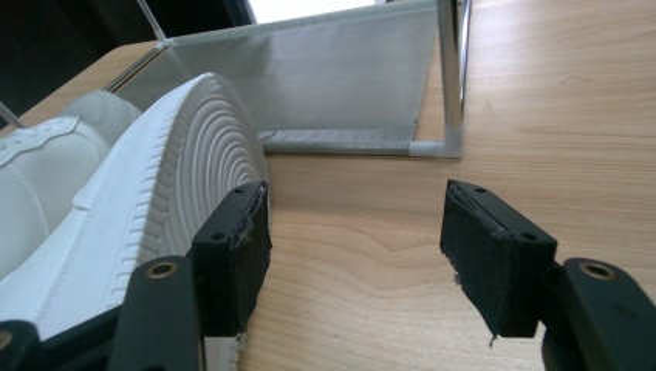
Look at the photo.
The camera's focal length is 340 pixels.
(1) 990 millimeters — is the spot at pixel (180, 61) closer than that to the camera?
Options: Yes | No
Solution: Yes
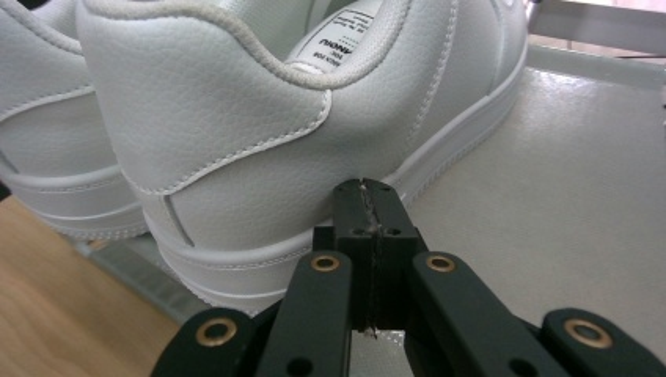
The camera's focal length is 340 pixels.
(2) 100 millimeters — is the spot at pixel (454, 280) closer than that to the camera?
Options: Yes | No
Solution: Yes
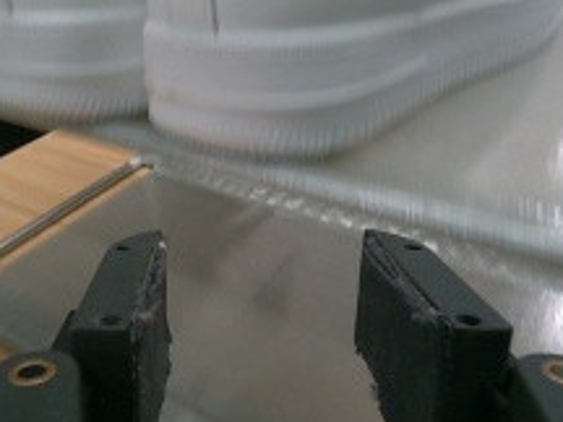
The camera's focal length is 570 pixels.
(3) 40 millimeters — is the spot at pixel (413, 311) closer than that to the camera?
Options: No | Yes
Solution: No
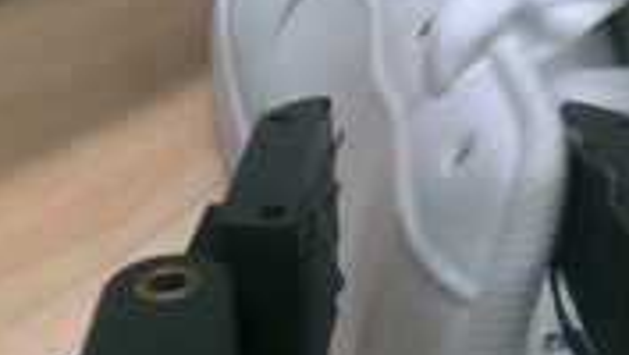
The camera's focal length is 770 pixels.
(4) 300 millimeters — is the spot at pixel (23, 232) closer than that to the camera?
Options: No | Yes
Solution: Yes
